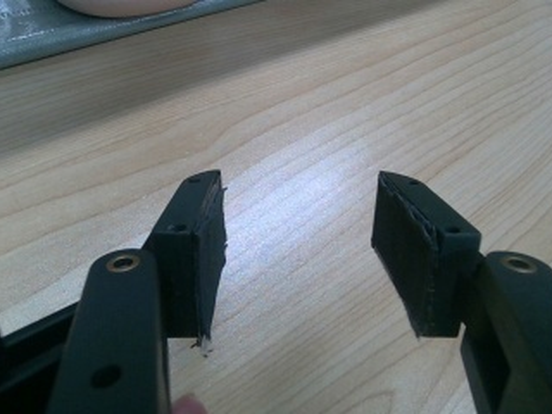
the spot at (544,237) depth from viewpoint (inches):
7.3
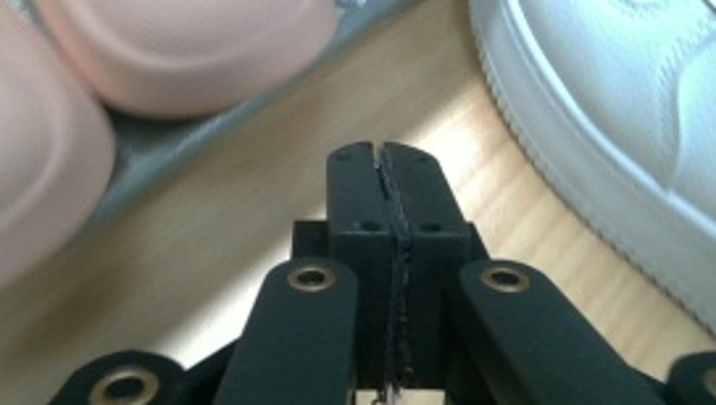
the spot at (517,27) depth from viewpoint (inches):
7.5
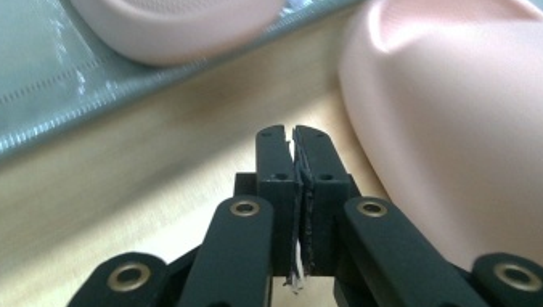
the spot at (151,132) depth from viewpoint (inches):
5.8
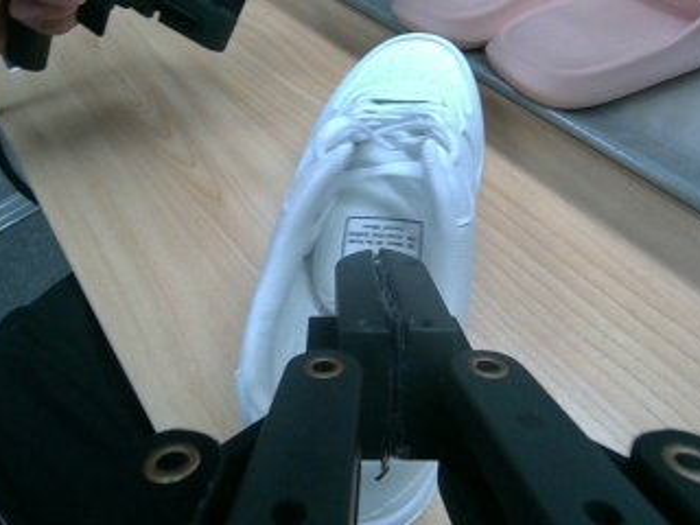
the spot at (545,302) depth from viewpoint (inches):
9.8
